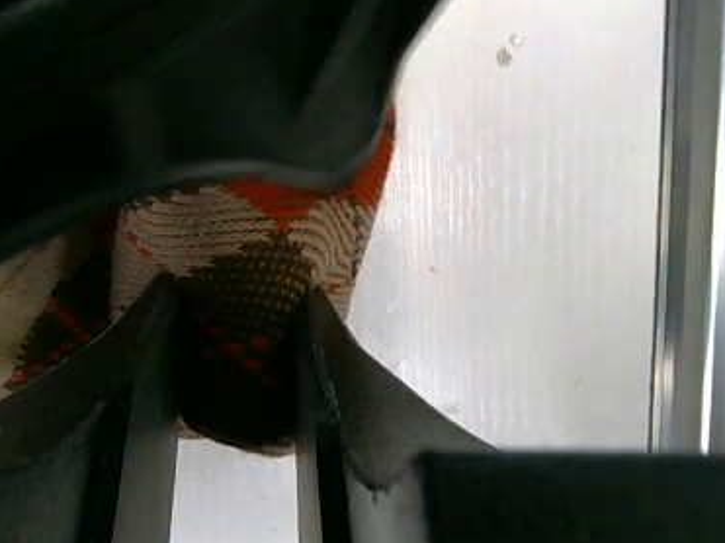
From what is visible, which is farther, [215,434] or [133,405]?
[215,434]

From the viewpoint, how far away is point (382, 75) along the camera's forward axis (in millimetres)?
110

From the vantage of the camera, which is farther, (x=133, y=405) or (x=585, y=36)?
(x=585, y=36)

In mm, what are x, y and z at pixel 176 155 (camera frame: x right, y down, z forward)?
(-20, -12, 79)

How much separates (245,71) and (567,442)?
16.4 cm

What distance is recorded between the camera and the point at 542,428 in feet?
0.698

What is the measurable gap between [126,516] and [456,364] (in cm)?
12.5

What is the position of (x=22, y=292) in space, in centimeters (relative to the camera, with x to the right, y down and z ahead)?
(-6.3, 0.4, 13.6)

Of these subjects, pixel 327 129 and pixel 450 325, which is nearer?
pixel 327 129

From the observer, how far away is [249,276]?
128 mm

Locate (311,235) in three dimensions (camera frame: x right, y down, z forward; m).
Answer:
(-0.009, -0.006, 0.132)

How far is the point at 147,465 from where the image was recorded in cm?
9.9

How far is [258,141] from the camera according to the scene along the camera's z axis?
0.093 metres

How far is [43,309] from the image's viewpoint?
13.9cm

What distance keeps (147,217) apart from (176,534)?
3.58 inches

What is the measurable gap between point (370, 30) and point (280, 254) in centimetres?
4.5

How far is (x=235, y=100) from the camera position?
3.31 inches

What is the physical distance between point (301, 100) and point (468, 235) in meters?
0.105

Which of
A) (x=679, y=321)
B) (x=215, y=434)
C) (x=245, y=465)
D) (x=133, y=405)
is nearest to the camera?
(x=133, y=405)

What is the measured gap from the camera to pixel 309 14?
0.280ft

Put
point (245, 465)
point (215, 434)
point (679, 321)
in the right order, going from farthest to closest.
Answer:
point (679, 321) → point (245, 465) → point (215, 434)

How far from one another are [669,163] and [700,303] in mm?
40

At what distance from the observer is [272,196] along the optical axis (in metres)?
0.128
